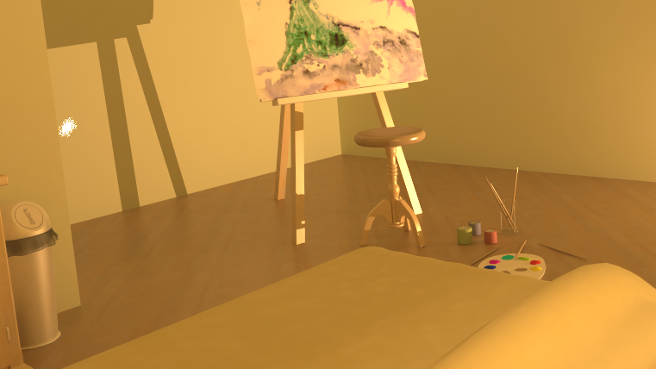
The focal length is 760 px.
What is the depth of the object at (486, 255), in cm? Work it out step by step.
Opposite edges: (471, 265), (497, 248)
Actual span: about 14.5 cm
Span in pixels = sqrt((497 - 471)^2 + (265 - 248)^2) = 31 px
Distance = focal length * actual span / span in pixels = 760 * 14.5 / 31 = 355.5 cm
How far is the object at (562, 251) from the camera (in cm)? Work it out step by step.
Opposite edges: (539, 244), (586, 259)
Actual span: about 22.3 cm
Span in pixels = sqrt((586 - 539)^2 + (259 - 244)^2) = 49 px
Distance = focal length * actual span / span in pixels = 760 * 22.3 / 49 = 345.9 cm
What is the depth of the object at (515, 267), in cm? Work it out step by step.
Opposite edges: (480, 262), (545, 271)
Actual span: about 28.3 cm
Span in pixels = sqrt((545 - 480)^2 + (271 - 262)^2) = 66 px
Distance = focal length * actual span / span in pixels = 760 * 28.3 / 66 = 325.9 cm
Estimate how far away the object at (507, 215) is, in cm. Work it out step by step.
Opposite edges: (502, 201), (504, 232)
Actual span: about 15.7 cm
Span in pixels = sqrt((504 - 502)^2 + (232 - 201)^2) = 31 px
Distance = focal length * actual span / span in pixels = 760 * 15.7 / 31 = 384.9 cm
